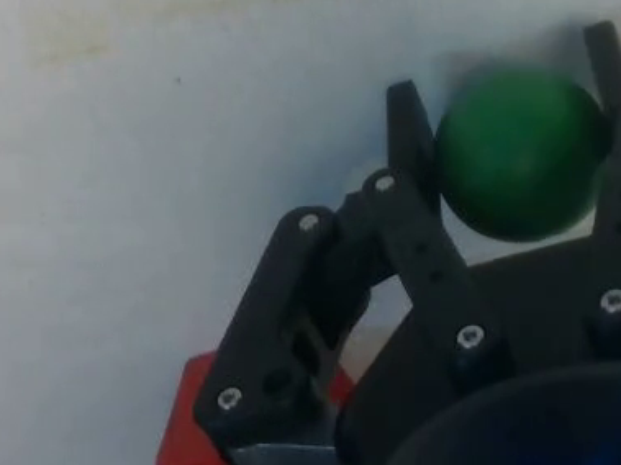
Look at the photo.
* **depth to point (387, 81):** 27 cm
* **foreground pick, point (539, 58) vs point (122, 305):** point (539, 58)
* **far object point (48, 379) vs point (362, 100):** point (48, 379)
